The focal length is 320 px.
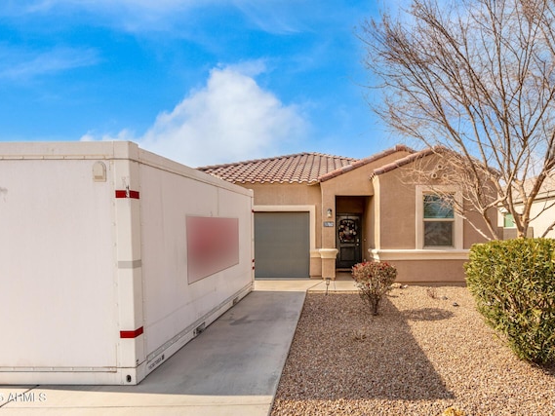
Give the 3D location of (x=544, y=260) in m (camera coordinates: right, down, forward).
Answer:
(3.43, 0.68, 3.94)

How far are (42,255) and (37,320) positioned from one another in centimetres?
80

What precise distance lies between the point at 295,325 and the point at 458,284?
248 inches

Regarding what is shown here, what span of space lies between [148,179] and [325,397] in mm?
3485

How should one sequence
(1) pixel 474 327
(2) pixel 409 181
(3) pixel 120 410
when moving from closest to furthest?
(3) pixel 120 410 → (1) pixel 474 327 → (2) pixel 409 181

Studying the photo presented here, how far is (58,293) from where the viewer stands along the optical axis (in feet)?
13.3

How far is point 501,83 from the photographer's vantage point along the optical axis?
19.0ft

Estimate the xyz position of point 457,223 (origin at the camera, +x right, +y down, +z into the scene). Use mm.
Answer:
(5594, 485, 9605)

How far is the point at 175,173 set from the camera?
16.3 feet

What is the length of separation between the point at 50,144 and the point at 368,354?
5.22 metres

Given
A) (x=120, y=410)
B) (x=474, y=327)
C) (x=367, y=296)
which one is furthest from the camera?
(x=367, y=296)

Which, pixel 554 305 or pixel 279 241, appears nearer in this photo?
pixel 554 305

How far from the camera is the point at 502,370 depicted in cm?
417

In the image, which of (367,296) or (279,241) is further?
(279,241)

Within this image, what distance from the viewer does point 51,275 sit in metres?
4.04

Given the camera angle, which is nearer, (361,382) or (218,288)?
(361,382)

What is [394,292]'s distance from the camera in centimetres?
892

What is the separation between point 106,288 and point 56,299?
0.65m

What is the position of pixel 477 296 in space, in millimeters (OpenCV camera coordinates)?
(3027, 1343, 4679)

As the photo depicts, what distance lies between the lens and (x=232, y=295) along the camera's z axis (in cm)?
770

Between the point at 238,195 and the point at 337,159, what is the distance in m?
8.51

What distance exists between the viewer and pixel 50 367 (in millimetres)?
4075

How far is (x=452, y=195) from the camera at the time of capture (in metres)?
9.31
